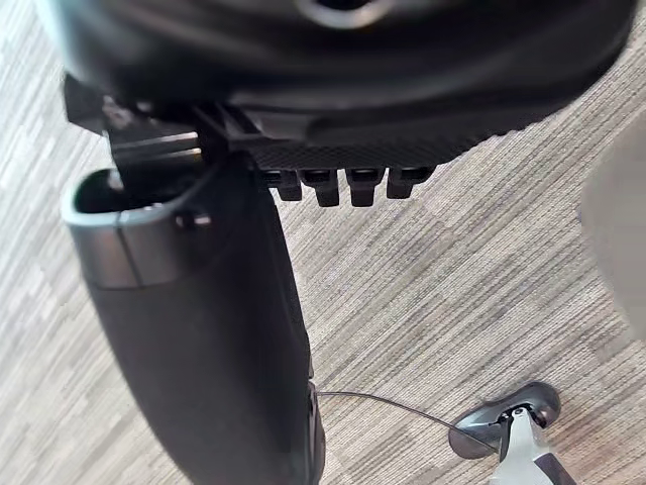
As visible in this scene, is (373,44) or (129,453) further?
(129,453)

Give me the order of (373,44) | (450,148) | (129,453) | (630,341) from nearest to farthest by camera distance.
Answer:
(373,44) → (450,148) → (630,341) → (129,453)

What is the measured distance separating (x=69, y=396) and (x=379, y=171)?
47.73 inches

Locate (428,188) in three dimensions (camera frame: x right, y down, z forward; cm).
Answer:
(18.9, -11.3, 58.1)

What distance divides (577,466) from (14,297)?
159.1cm

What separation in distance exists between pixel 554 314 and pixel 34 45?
1.676m

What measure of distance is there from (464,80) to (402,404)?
2.157 feet

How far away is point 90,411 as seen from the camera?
857 millimetres

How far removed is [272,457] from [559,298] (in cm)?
60.4

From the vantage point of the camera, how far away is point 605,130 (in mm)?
485

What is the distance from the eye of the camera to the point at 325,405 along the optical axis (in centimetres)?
64.7

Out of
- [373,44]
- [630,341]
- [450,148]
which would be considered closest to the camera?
[373,44]

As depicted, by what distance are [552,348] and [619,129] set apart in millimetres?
372

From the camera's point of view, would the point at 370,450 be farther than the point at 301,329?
Yes

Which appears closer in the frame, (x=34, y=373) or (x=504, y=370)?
(x=504, y=370)

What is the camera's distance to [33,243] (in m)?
0.975

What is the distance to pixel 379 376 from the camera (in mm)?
611

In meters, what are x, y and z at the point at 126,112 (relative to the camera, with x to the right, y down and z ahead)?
(-0.034, -0.022, 0.050)

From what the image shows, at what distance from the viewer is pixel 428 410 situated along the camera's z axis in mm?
583

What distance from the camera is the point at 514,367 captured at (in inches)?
21.07

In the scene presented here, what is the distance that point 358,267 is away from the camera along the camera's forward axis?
0.625 meters

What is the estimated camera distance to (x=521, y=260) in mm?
529

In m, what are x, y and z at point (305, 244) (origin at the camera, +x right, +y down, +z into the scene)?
(-0.054, -0.007, 0.667)
